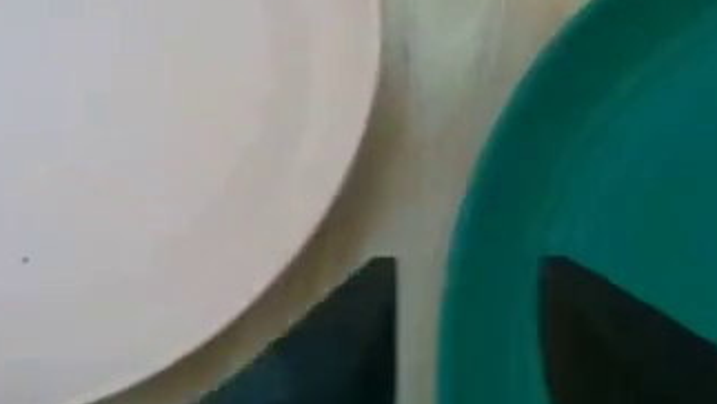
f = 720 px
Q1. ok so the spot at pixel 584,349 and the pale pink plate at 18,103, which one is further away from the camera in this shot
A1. pale pink plate at 18,103

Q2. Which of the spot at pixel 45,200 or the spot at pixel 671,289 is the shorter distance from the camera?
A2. spot at pixel 671,289

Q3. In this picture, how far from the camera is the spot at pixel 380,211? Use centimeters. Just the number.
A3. 20.6

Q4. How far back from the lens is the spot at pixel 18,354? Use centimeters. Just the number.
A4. 20.7

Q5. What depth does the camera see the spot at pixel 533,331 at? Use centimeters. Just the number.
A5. 17.8

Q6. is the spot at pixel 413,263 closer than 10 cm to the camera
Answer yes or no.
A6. No.

